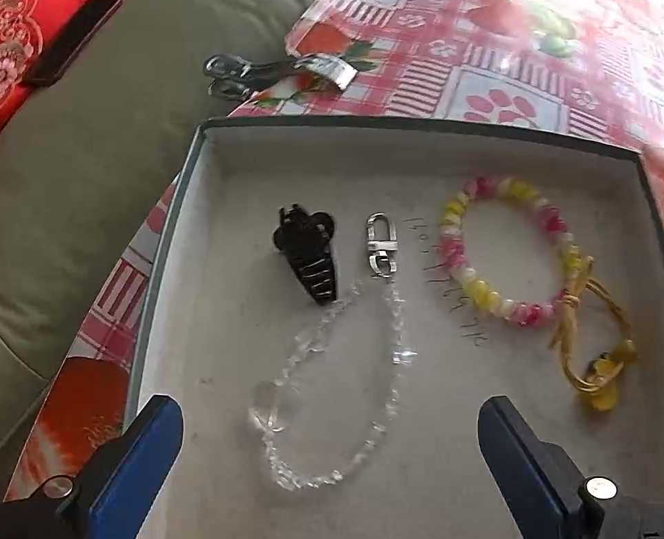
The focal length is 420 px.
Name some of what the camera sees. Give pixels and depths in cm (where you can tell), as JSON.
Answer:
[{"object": "shallow grey box", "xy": [658, 256], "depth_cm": 14.6}, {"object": "silver clasp", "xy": [382, 252], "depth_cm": 17.7}, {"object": "yellow cord charm", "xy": [600, 366]}, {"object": "pink-yellow bead bracelet", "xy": [511, 249]}]

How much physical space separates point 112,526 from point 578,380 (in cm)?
16.4

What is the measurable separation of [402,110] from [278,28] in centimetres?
26.0

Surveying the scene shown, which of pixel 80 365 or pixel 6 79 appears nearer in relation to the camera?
pixel 80 365

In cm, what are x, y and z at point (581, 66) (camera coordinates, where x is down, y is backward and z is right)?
(-14.4, -23.4, 17.4)

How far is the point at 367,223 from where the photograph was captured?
0.184m

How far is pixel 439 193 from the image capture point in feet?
0.617

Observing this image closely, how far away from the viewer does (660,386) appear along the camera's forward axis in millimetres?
134

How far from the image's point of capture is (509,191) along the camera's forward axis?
0.599 feet

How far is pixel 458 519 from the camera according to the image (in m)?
0.134

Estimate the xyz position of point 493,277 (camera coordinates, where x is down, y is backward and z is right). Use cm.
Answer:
(0.3, -17.1, 6.9)

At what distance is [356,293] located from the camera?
17.2 centimetres

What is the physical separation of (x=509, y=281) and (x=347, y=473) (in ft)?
0.337

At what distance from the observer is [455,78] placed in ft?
0.755

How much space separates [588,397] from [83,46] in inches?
23.95

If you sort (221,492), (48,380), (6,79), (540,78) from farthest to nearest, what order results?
(6,79)
(48,380)
(540,78)
(221,492)

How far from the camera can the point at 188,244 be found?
6.69 inches

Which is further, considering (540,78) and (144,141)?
(144,141)
